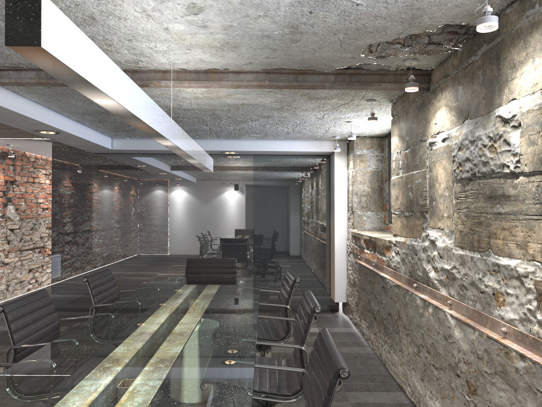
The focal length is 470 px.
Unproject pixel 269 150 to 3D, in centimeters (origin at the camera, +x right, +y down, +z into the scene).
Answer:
(-2, -64, 568)

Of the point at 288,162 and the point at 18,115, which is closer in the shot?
the point at 18,115

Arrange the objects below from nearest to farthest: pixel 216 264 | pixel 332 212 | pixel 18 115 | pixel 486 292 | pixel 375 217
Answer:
1. pixel 486 292
2. pixel 18 115
3. pixel 216 264
4. pixel 375 217
5. pixel 332 212

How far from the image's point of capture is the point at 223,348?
1993mm

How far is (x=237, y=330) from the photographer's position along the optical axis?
2301 millimetres

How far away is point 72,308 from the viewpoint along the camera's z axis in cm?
603

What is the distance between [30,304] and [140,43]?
1.48 m

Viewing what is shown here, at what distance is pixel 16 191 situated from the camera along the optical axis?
519 centimetres

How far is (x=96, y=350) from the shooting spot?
1.96m

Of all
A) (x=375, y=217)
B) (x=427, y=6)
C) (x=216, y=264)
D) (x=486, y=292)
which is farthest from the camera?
(x=375, y=217)

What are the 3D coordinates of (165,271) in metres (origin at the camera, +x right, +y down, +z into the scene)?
(-1.35, 0.88, 6.05)

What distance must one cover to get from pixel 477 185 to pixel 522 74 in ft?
1.86

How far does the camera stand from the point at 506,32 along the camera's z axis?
1.95 meters

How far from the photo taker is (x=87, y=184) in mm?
6054

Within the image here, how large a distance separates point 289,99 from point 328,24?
4.85ft

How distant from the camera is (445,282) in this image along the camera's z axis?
261 centimetres

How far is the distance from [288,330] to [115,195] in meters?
3.69

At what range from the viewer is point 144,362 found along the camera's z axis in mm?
1814

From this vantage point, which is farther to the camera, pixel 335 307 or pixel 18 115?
pixel 335 307

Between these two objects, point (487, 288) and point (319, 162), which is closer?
point (487, 288)

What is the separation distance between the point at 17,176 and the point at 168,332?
3.86 m

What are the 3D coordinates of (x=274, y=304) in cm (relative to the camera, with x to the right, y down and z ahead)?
(2, 68, 316)

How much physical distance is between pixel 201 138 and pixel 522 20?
4.21 metres
